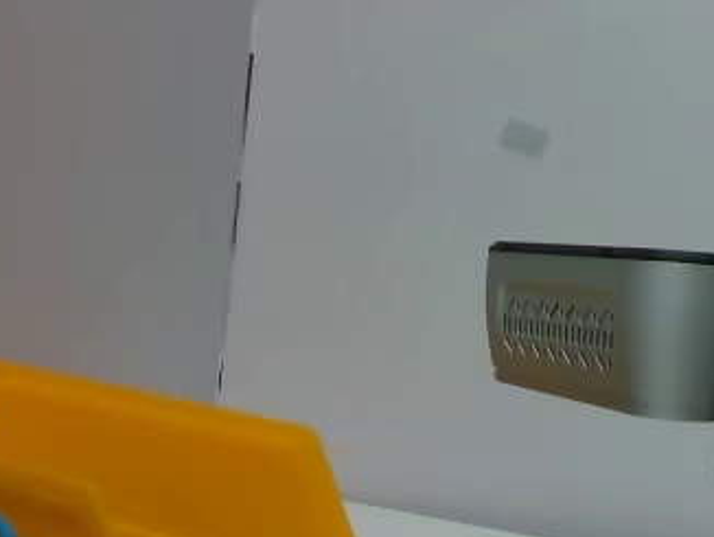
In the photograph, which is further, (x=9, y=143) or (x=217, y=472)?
(x=9, y=143)

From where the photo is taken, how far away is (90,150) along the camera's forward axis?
766mm

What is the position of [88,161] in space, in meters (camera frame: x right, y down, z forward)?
(-0.150, -0.060, 0.765)

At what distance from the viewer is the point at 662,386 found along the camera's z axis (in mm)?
394

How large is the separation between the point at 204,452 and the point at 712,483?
15.57 inches

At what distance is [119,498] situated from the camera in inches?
23.95

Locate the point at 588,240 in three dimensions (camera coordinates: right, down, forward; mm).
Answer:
(152, -19, 868)

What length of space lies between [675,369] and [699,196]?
47.4cm

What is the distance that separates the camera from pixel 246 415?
22.94 inches

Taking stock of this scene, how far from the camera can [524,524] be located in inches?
34.81

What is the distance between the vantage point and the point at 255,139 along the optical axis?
3.059 feet

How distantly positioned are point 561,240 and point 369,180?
139mm

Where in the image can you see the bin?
(104, 500)

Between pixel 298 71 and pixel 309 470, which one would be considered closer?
pixel 309 470

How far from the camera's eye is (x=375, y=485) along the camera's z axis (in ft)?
3.015

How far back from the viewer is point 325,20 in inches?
35.93

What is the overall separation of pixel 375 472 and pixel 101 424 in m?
0.337

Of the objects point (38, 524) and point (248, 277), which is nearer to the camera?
point (38, 524)
